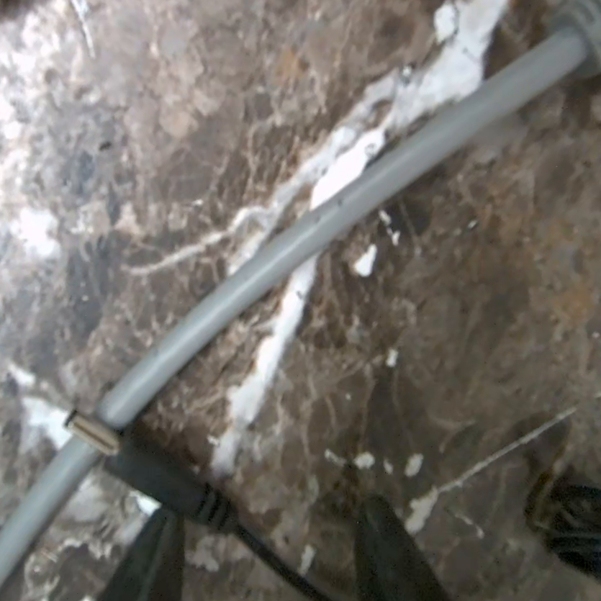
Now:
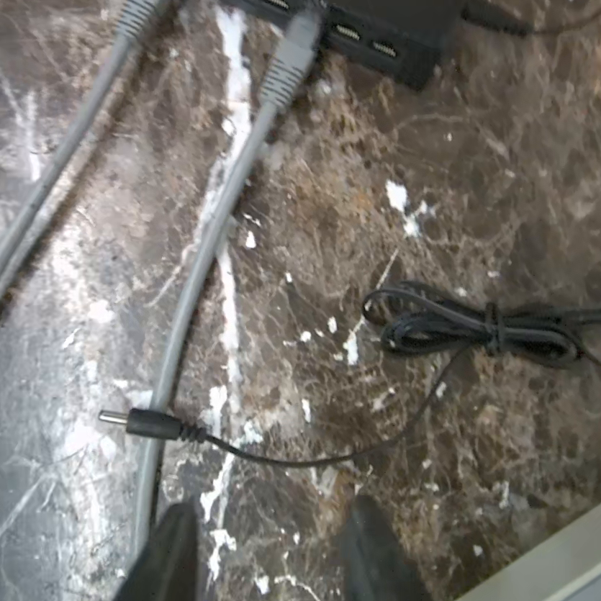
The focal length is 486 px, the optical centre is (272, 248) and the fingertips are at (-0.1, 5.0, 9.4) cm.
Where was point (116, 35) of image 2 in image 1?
out of view
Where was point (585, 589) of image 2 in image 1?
out of view
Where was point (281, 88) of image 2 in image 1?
out of view
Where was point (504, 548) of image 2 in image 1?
out of view
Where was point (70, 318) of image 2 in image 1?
out of view
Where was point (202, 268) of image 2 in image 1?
[275, 272]
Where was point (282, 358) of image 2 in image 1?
[311, 473]
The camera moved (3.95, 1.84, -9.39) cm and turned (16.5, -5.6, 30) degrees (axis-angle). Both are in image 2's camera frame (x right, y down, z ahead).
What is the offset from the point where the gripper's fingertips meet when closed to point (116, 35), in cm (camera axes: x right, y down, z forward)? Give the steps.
Same point in image 1: out of view, so can't triangulate
Depth by eye ~ 17.5 cm
Right of the camera ~ -5.6 cm
Down from the camera ~ -7.2 cm
Offset = (right, down, depth) - fingertips = (-5.6, -7.2, 17.5) - (-0.1, 5.0, 9.4) = (-5.5, -12.2, 8.1) cm
Between the fingers? no
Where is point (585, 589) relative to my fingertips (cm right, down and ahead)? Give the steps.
Same point in image 1: out of view, so can't triangulate
Depth by eye ~ 14.5 cm
Right of the camera ~ 9.4 cm
Down from the camera ~ 9.6 cm
Offset = (right, down, depth) - fingertips = (9.4, 9.6, 14.5) - (-0.1, 5.0, 9.4) = (9.5, 4.6, 5.1) cm
Between the fingers? no
